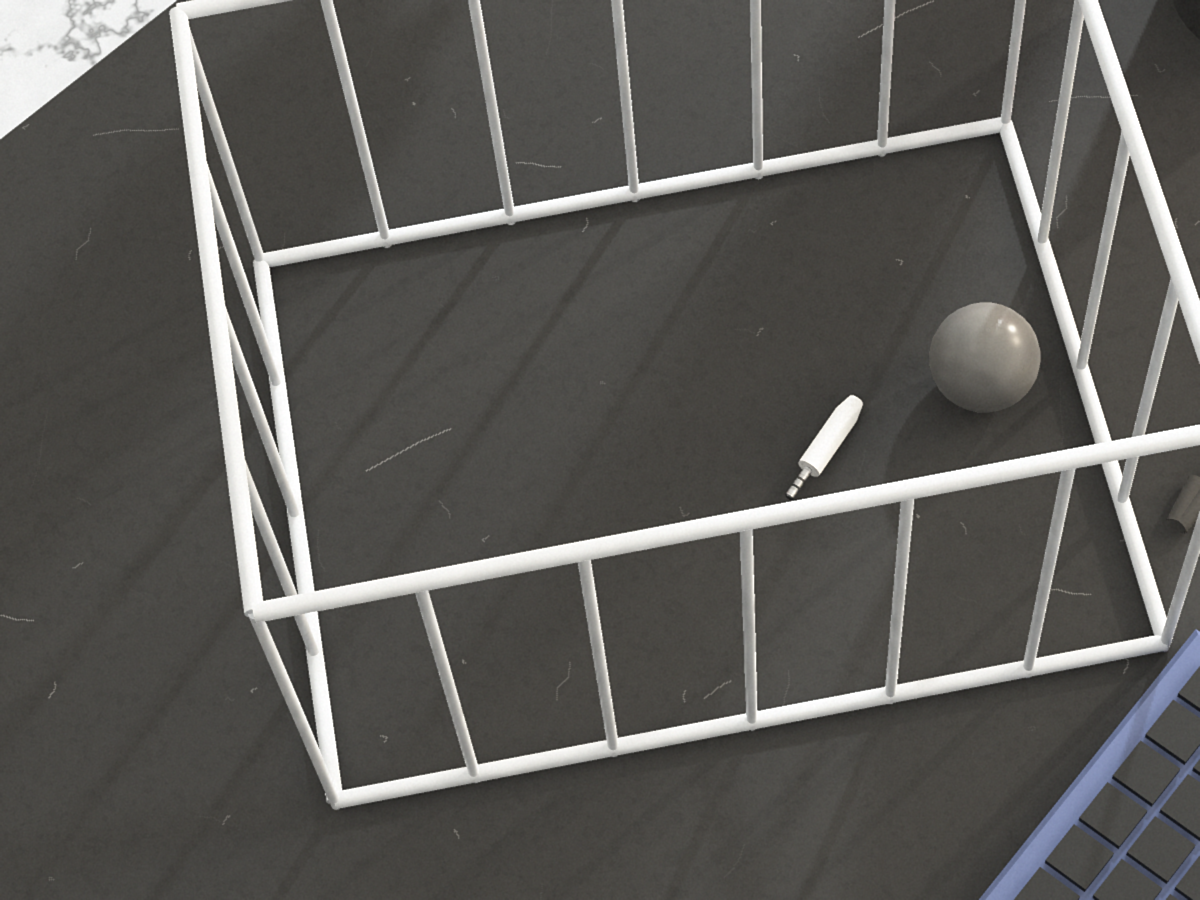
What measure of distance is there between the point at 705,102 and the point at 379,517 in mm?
217

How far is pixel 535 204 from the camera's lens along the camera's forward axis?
3.310 ft

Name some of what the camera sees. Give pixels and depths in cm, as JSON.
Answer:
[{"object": "ball", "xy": [984, 357], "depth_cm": 93.0}]

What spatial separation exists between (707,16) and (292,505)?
271mm

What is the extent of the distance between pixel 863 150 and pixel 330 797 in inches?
12.81

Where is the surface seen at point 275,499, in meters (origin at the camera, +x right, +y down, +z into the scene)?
(-0.119, 0.018, 0.963)

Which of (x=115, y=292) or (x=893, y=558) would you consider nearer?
(x=893, y=558)

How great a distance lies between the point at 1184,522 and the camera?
0.929m

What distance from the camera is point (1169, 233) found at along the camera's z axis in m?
0.803

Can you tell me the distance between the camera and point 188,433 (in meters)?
0.978

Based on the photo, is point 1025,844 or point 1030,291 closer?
point 1025,844

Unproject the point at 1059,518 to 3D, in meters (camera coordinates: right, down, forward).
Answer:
(0.140, 0.021, 0.802)

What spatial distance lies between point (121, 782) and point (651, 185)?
0.991 feet

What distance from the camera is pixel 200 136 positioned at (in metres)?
0.845

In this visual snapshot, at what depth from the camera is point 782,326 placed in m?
0.984

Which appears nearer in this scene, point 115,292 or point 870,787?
point 870,787

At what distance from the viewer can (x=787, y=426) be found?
0.964 m

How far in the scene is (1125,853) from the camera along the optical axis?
0.865m
